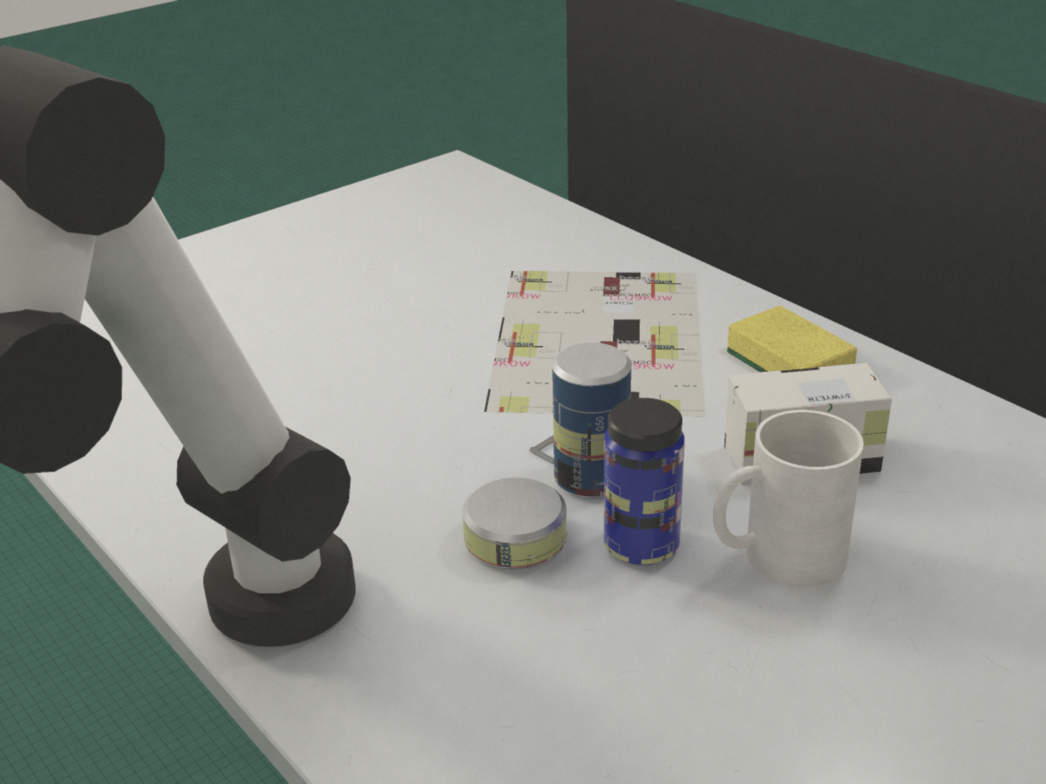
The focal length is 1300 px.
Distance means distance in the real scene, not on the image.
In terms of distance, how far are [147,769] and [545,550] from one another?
112.2 cm

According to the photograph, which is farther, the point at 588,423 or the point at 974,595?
the point at 588,423

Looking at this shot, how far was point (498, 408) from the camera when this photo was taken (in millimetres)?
1244

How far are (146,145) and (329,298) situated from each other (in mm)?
718

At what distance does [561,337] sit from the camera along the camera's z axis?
135.7 cm

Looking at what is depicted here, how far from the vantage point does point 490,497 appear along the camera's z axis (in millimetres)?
1067

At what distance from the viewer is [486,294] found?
4.735ft

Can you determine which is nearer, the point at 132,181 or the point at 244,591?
the point at 132,181

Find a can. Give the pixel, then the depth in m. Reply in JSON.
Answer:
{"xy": [585, 413], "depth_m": 1.069}

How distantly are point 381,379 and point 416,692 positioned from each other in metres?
0.436

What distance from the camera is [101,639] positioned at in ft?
7.034

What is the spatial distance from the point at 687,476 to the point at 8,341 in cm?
63.2

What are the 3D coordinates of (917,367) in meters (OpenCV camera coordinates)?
(0.391, -0.025, 1.289)

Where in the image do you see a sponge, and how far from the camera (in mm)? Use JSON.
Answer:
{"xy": [785, 342], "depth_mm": 1271}

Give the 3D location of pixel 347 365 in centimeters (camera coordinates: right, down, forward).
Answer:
(-17.9, -2.7, 132.2)

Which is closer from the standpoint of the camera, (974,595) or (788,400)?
(974,595)

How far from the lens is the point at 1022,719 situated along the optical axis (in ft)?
2.933

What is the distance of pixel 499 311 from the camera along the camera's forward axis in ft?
4.625

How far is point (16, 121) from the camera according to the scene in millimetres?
682
